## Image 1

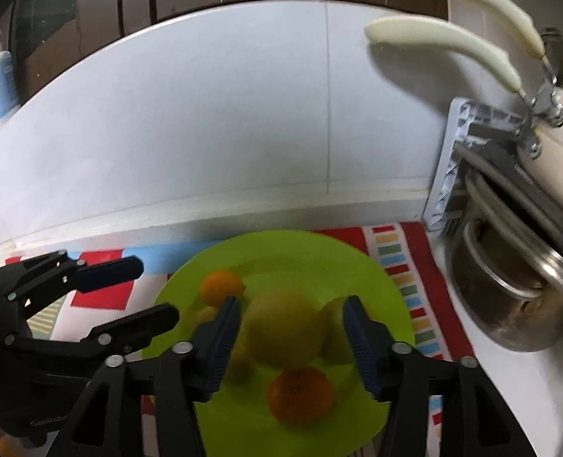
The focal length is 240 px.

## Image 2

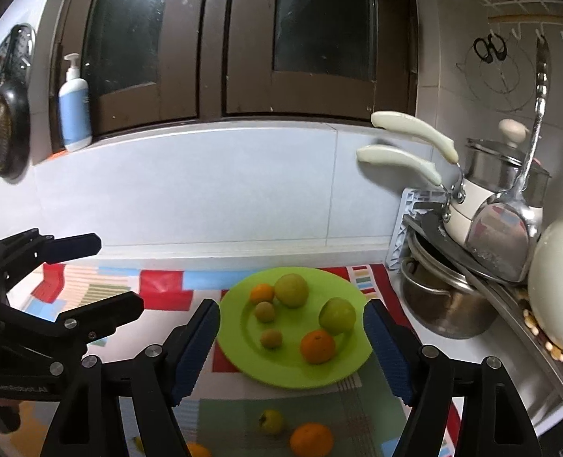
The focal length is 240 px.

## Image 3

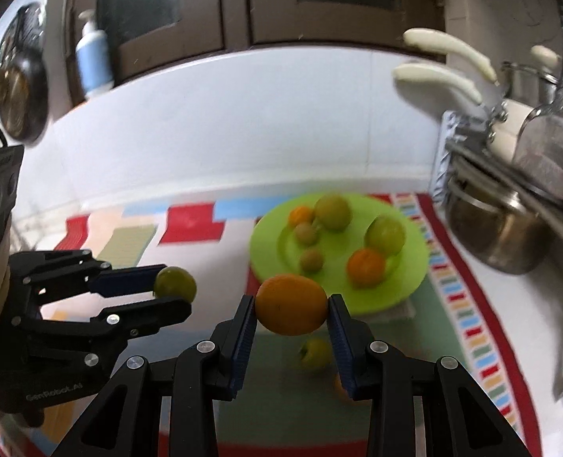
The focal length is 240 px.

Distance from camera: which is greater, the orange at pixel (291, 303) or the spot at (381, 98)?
the spot at (381, 98)
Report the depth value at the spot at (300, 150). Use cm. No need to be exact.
about 36 cm
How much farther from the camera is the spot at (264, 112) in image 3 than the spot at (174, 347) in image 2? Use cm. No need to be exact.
25 cm
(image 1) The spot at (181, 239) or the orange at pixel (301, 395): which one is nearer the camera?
the orange at pixel (301, 395)
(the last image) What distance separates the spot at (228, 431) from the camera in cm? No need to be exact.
about 14 cm
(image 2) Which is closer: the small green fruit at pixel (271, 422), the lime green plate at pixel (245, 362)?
the small green fruit
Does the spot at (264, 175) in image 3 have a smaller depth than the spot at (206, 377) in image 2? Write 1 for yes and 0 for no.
0
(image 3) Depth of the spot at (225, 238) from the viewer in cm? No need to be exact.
about 34 cm
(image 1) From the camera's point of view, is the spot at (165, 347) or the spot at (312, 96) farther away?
the spot at (312, 96)
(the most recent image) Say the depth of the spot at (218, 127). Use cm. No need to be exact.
about 34 cm
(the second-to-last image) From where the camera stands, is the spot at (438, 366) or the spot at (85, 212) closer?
the spot at (438, 366)
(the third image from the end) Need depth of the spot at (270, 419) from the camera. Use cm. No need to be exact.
about 13 cm
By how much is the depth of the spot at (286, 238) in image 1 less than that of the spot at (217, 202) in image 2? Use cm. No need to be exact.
12 cm
